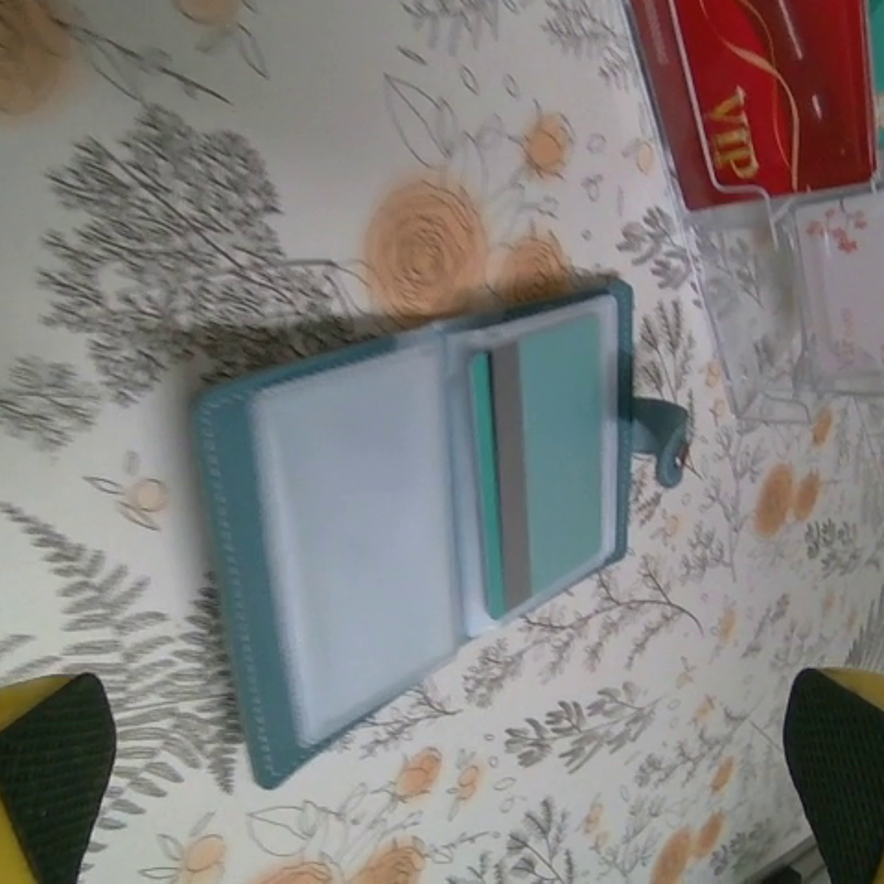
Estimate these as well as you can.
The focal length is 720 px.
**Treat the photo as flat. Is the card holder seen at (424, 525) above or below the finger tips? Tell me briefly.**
The card holder seen at (424, 525) appears above the finger tips in the photo.

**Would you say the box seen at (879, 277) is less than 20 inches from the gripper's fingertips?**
Yes.

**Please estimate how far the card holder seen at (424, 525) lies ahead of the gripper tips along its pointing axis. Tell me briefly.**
Around 3.9 inches to go.

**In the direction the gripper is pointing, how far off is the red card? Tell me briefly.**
Around 6.8 inches forward.

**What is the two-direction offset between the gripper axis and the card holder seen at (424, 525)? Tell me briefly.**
You'd move 0.2 inches left and 1.4 inches down.

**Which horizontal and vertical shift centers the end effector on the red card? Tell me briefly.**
Jog 4.0 inches right and 2.9 inches up.

